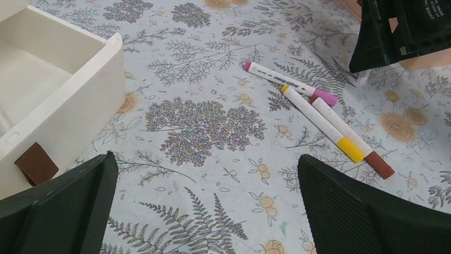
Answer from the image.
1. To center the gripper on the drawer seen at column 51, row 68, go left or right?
My answer: left.
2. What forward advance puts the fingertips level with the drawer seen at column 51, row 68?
The drawer seen at column 51, row 68 is 0.179m ahead.
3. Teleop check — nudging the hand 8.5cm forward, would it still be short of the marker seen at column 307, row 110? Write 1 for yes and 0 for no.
1
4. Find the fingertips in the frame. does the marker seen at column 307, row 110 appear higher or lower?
In the frame, the marker seen at column 307, row 110 appears higher than the fingertips.
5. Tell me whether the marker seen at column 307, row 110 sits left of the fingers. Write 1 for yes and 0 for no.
0
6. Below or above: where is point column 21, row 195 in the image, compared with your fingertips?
Point column 21, row 195 appears below the fingertips in the image.
